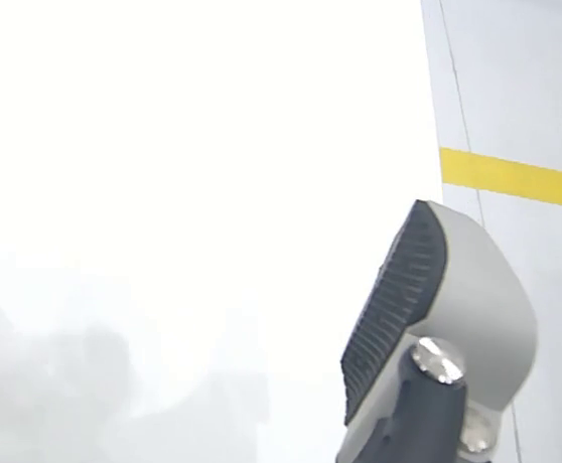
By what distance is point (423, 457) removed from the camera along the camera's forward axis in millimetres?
73

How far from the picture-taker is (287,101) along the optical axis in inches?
11.33

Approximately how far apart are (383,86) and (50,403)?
0.842ft

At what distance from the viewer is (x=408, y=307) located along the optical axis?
9.2 centimetres

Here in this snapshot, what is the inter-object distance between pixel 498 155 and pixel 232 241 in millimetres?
1214

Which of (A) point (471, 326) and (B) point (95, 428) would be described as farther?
(B) point (95, 428)

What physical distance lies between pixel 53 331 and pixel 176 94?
0.477 ft

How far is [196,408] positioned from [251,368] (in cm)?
2.9

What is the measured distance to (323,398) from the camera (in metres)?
0.224

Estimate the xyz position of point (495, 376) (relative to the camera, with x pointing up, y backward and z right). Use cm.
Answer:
(-2.4, -8.8, 3.4)

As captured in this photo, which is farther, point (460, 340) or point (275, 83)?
point (275, 83)

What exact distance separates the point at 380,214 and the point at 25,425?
19.7 centimetres

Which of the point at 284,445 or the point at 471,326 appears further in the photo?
the point at 284,445

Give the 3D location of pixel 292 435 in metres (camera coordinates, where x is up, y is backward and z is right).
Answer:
(-0.087, -0.215, 0.004)

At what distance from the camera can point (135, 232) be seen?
9.09 inches

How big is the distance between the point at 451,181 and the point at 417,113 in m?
0.978

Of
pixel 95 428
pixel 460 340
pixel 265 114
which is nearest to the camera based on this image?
pixel 460 340

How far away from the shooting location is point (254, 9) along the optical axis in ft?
1.025

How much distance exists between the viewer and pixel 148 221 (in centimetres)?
23.5

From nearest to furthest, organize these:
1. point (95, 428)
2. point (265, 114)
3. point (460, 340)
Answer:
1. point (460, 340)
2. point (95, 428)
3. point (265, 114)

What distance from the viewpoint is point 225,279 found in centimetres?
23.4

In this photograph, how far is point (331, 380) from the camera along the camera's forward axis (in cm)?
22.8

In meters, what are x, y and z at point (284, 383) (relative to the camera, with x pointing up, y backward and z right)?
(-0.069, -0.223, 0.000)
